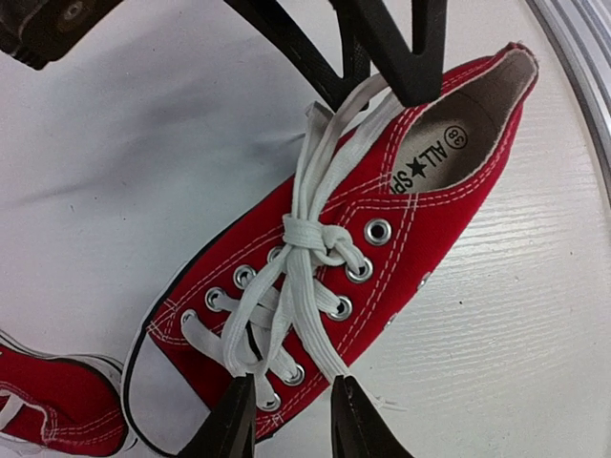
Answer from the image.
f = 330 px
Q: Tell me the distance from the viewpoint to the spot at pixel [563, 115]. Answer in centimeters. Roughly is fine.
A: 16
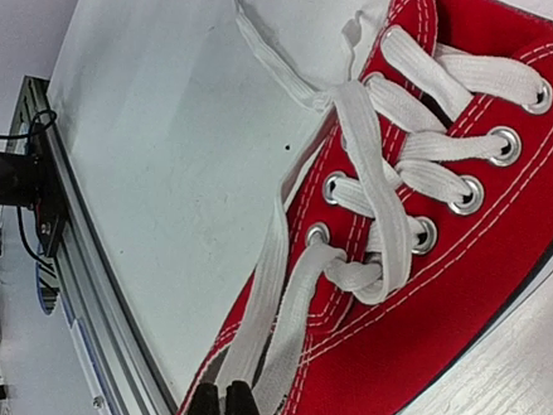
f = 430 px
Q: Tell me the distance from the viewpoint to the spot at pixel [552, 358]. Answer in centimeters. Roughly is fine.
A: 12
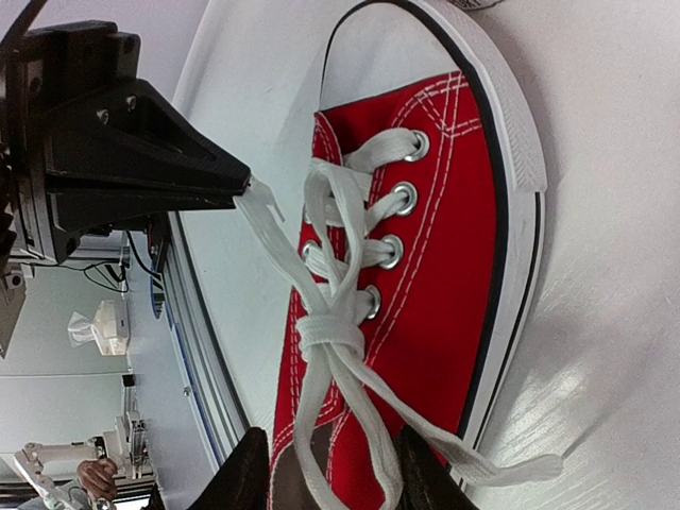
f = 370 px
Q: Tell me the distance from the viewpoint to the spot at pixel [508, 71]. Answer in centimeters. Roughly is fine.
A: 10
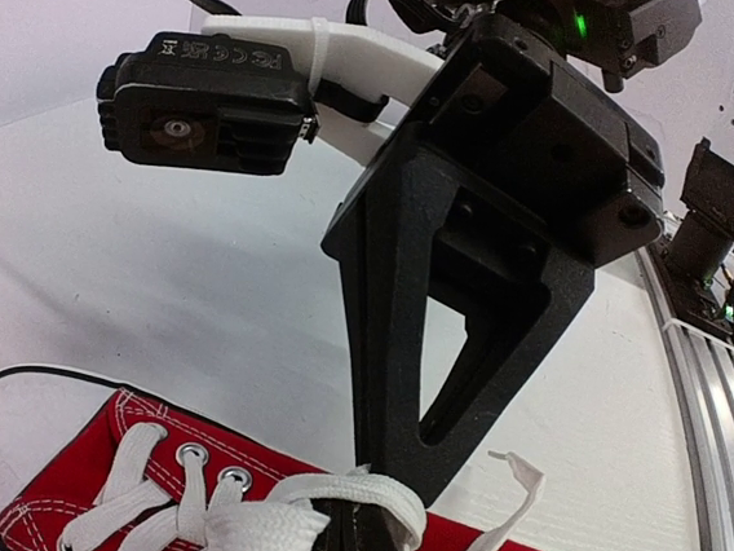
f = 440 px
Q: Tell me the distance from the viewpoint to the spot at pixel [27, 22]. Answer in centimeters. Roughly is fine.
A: 36
